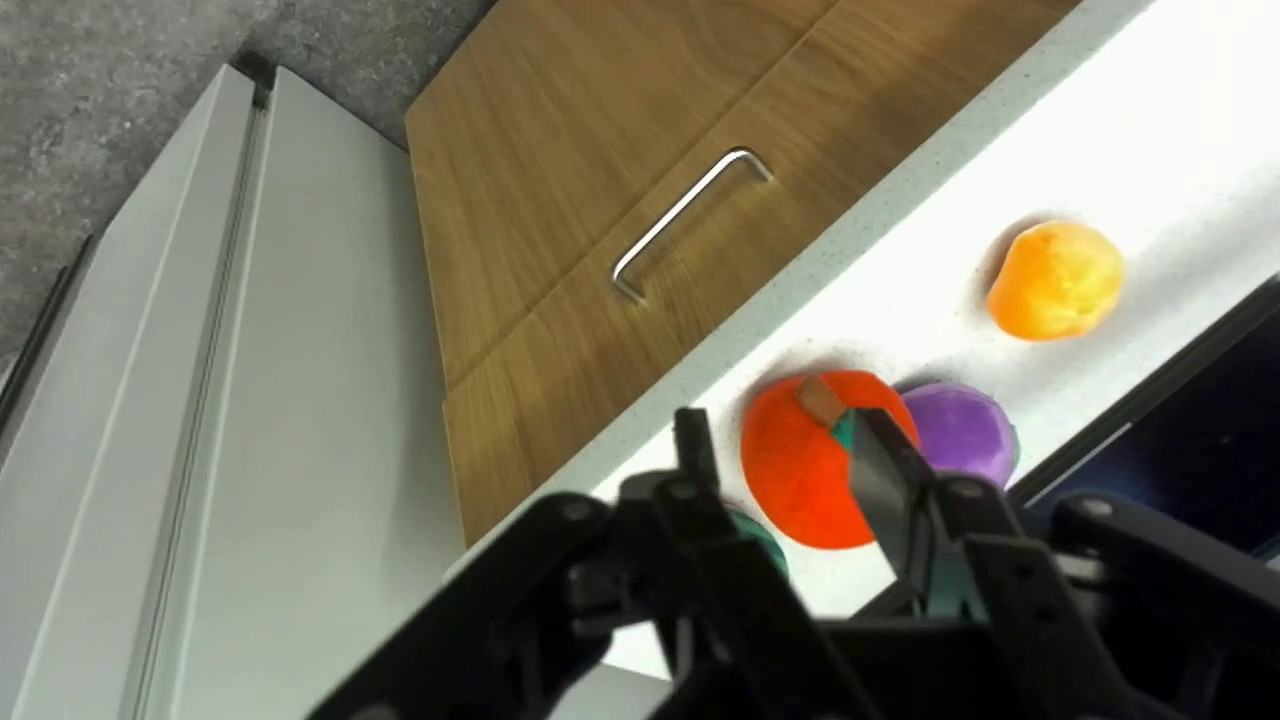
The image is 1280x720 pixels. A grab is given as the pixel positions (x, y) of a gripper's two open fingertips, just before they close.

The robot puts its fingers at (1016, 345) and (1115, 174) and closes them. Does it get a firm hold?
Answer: Yes

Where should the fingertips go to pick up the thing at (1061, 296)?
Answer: [[993, 340], [1069, 192]]

